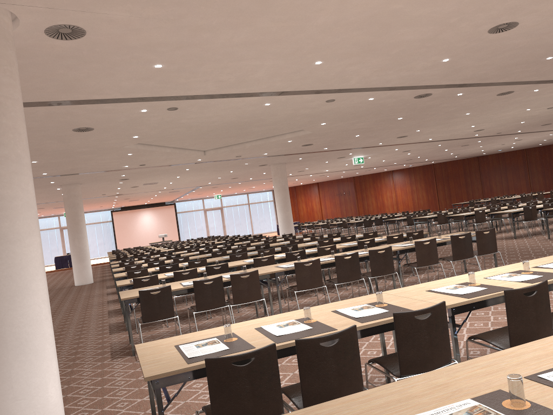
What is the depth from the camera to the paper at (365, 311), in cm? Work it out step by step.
Edges: (336, 310), (387, 311)
Real size parallel to the image plane ≈ 41.9 cm
Size in the image = sqrt((387 - 336)^2 + (311 - 310)^2) = 51 px
Focal length ≈ 480 px
Distance = focal length * real size / size in the image = 480 * 41.9 / 51 = 394.4 cm
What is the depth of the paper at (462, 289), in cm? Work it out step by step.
Edges: (431, 290), (486, 287)
Real size parallel to the image plane ≈ 47.8 cm
Size in the image = sqrt((486 - 431)^2 + (290 - 287)^2) = 55 px
Distance = focal length * real size / size in the image = 480 * 47.8 / 55 = 417.2 cm
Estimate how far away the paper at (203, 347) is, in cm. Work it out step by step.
Edges: (183, 352), (224, 344)
Real size parallel to the image plane ≈ 29.6 cm
Size in the image = sqrt((224 - 183)^2 + (352 - 344)^2) = 42 px
Distance = focal length * real size / size in the image = 480 * 29.6 / 42 = 338.3 cm
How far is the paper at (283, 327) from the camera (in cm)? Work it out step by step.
Edges: (261, 326), (312, 328)
Real size parallel to the image plane ≈ 38.9 cm
Size in the image = sqrt((312 - 261)^2 + (328 - 326)^2) = 51 px
Distance = focal length * real size / size in the image = 480 * 38.9 / 51 = 366.1 cm
